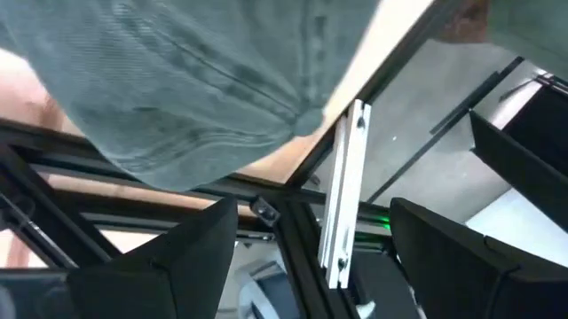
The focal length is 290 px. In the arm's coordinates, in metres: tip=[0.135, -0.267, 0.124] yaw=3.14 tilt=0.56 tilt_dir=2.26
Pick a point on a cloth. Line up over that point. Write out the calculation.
Cloth: pixel (190, 82)
Going straight down, the gripper lands at: (275, 147)
Gap right in the image: about -0.030 m
Gap up in the image: about 0.044 m
Image right, in the arm's axes = (cos(yaw), sin(yaw)) = (cos(3.14), sin(3.14)) = (-1.000, 0.002)
Image up, in the arm's axes = (-sin(yaw), cos(yaw)) = (-0.002, -1.000)
Move = gap right * image right + gap up * image up = -0.030 * (-1.000, 0.002) + 0.044 * (-0.002, -1.000) = (0.030, -0.044) m
Goal = tip + move = (0.135, -0.267) + (0.030, -0.044) = (0.165, -0.311) m
Distance to move = sqrt(0.030^2 + (-0.044)^2) = 0.053 m
Lined up before the move (within 0.02 m)? 0.053 >= 0.02, so no
